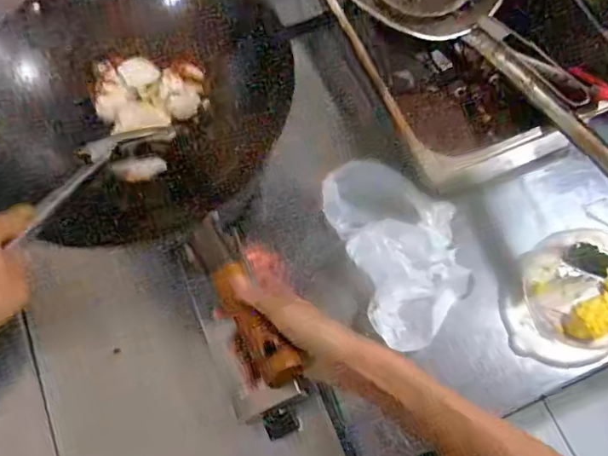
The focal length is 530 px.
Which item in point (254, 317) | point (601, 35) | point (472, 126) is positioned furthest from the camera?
point (472, 126)

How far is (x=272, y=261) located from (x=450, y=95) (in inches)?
14.44

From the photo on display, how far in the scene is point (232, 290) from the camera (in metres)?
0.478

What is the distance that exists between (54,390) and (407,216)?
54.6cm

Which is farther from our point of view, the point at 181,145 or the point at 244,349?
the point at 181,145

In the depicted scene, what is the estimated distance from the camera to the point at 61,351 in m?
0.763

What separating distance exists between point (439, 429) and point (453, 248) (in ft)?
1.111

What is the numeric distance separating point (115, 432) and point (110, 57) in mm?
523

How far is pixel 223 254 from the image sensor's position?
754 mm

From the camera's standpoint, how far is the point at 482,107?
0.764m

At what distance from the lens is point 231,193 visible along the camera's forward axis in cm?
75.7

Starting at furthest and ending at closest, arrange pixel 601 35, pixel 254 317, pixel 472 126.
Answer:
pixel 472 126, pixel 601 35, pixel 254 317

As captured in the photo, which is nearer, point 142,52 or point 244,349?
point 244,349

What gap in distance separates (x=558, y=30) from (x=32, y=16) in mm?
709

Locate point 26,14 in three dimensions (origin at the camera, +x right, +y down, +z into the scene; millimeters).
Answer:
(-343, -267, 723)

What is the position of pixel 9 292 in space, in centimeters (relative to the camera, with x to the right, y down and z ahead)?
(-19.9, 4.6, 38.3)

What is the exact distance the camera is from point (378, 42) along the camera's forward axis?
2.694ft

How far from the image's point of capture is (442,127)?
0.804m

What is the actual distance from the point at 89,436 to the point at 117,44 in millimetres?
542

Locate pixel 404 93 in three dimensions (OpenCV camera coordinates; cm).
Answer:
(16.1, -20.9, 82.3)

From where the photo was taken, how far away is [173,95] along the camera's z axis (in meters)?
0.720

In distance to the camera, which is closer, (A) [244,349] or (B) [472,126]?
(A) [244,349]

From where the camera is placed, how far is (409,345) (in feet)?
2.268
